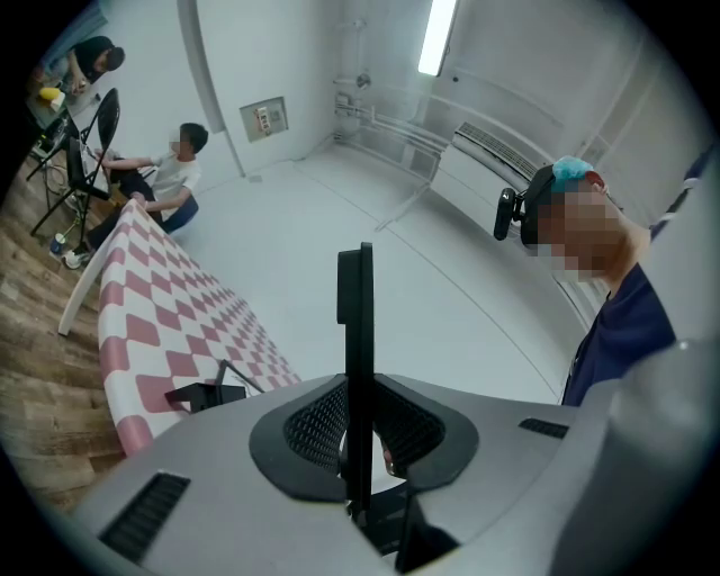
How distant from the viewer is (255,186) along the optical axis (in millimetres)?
1757

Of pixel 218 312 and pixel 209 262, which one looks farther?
pixel 209 262

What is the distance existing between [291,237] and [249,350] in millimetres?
1086

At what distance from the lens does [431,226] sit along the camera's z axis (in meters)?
1.60

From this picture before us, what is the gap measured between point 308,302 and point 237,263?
760 mm

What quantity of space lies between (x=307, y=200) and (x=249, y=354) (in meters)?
1.61

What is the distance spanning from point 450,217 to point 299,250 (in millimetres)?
1634

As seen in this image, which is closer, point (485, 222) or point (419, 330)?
point (419, 330)

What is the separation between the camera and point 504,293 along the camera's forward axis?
4.382 ft

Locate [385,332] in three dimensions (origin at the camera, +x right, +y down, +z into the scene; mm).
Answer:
(182, 295, 1140)

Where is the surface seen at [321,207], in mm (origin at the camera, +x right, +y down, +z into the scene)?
(-384, -839, 1616)

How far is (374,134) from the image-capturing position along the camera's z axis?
182.4 centimetres

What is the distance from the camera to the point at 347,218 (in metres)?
1.56

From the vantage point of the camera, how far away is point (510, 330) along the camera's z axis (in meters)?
1.19

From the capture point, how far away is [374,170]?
1.95 m

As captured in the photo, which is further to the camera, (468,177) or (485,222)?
(485,222)

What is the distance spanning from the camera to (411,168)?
1869 millimetres
